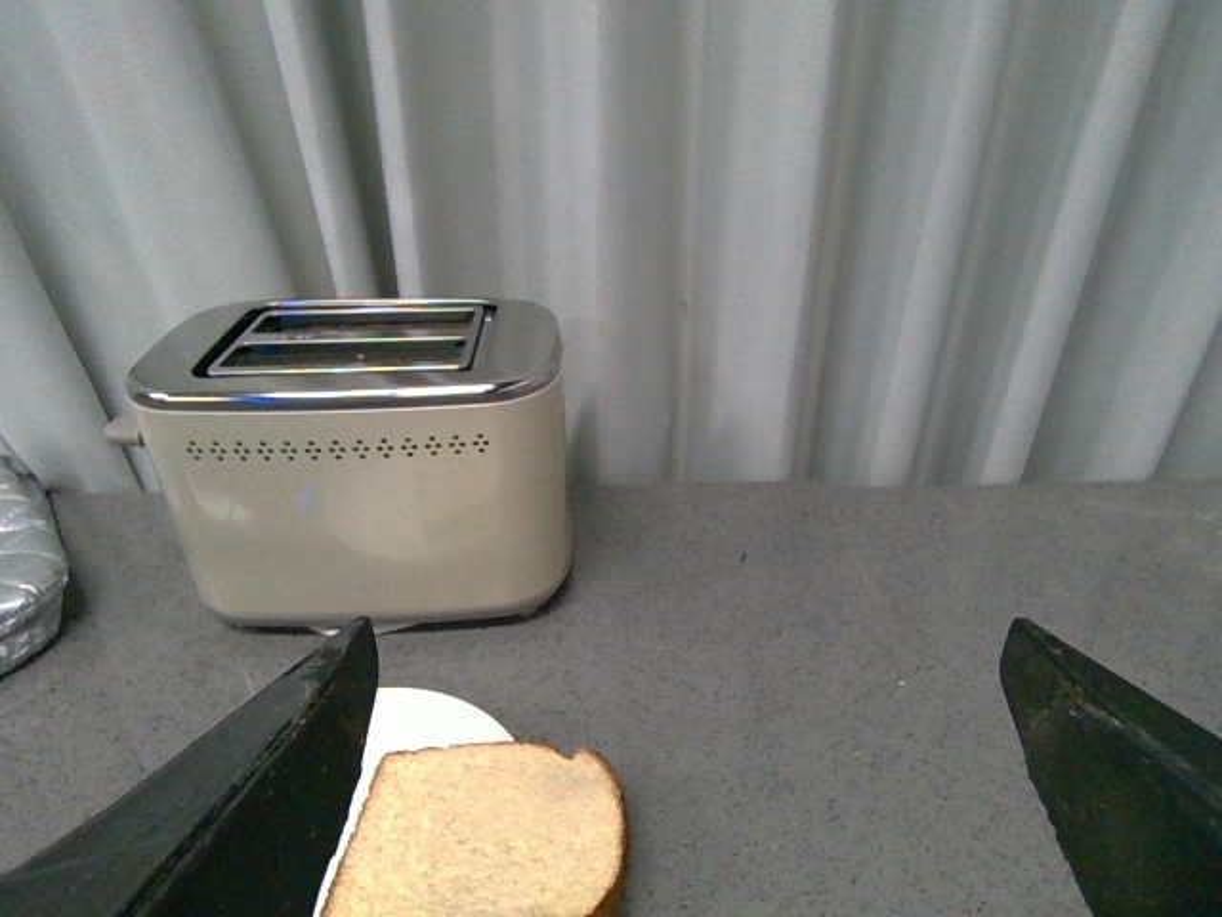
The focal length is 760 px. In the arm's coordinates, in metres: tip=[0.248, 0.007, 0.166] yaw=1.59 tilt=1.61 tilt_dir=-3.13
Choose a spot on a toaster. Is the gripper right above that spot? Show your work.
Toaster: at (358, 453)
Where the gripper would land: below the picture
Gap right in the picture ≈ -0.155 m
Gap up in the picture ≈ 0.305 m
Picture right, in the arm's axes = (cos(yaw), sin(yaw)) = (cos(1.59), sin(1.59)) = (-0.019, 1.000)
Picture up, in the arm's axes = (-sin(yaw), cos(yaw)) = (-1.000, -0.019)
Move = gap right × picture right + gap up × picture up = -0.155 × (-0.019, 1.000) + 0.305 × (-1.000, -0.019) = (-0.302, -0.161) m
Target = tip + move = (0.248, 0.007) + (-0.302, -0.161) = (-0.054, -0.154) m
Distance to move = √((-0.302)² + (-0.161)²) = 0.342 m
Lined up (within 0.02 m)? 0.342 ≥ 0.02, so no
